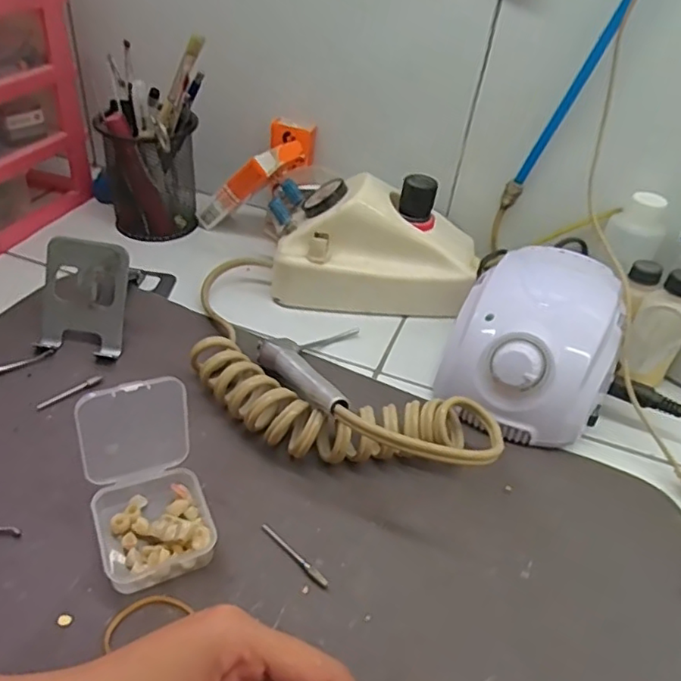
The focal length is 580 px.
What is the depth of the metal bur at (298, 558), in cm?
30.6
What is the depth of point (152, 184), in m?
0.50
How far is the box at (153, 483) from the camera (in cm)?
29.3
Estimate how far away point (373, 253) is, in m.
0.44
